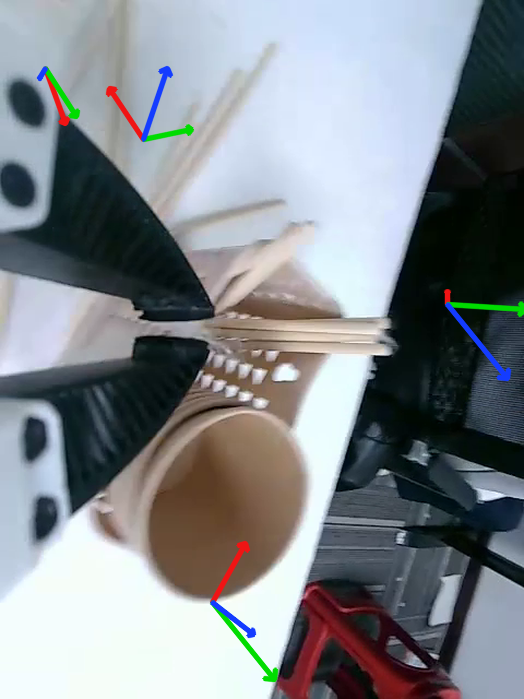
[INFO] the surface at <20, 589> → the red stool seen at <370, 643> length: 109.3 cm
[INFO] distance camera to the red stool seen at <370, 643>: 118.2 cm
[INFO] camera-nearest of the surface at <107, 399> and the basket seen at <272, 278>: the surface at <107, 399>
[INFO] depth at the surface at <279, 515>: 20.4 cm
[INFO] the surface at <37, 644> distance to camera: 34.0 cm
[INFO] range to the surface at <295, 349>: 24.9 cm
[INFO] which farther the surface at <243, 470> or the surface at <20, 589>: the surface at <20, 589>
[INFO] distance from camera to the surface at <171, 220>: 35.4 cm
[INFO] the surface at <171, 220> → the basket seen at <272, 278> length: 14.1 cm
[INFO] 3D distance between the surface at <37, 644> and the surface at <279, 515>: 25.2 cm
